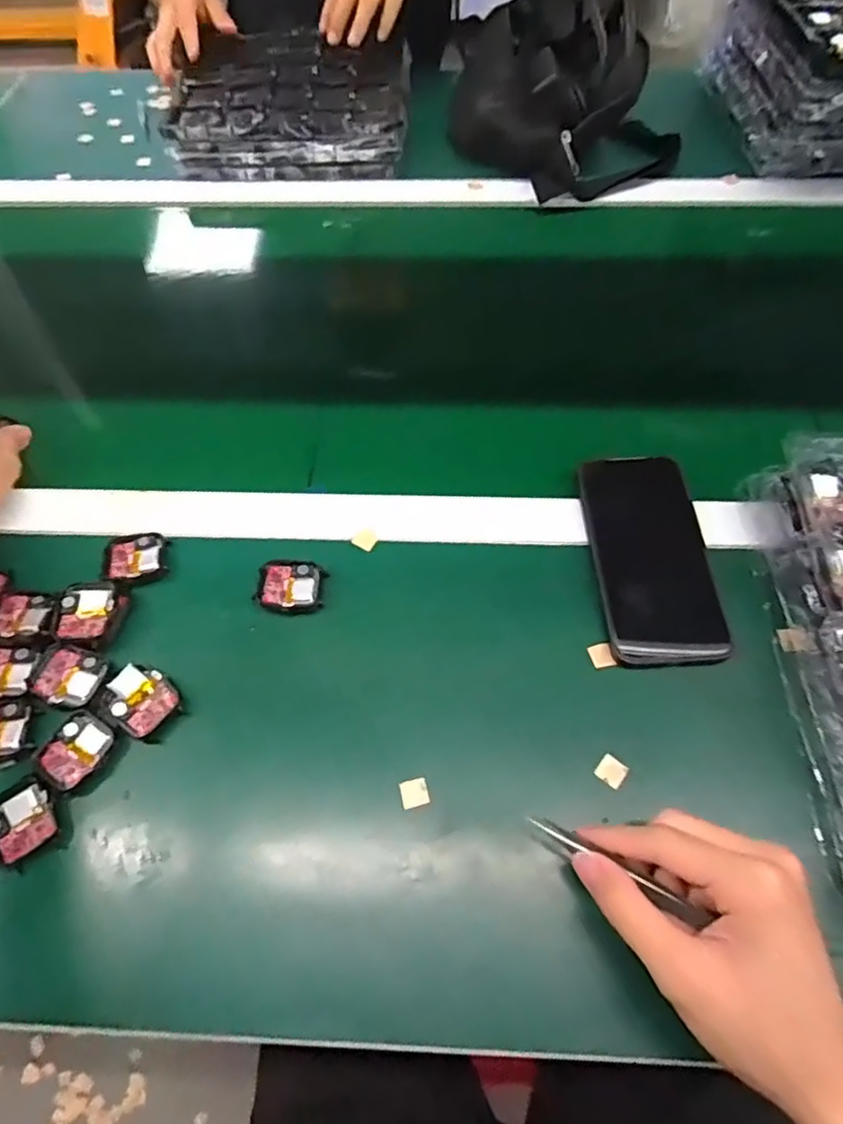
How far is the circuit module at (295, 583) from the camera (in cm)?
45.2
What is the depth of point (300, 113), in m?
0.757
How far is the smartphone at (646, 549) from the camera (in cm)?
45.7
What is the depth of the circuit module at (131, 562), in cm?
46.7
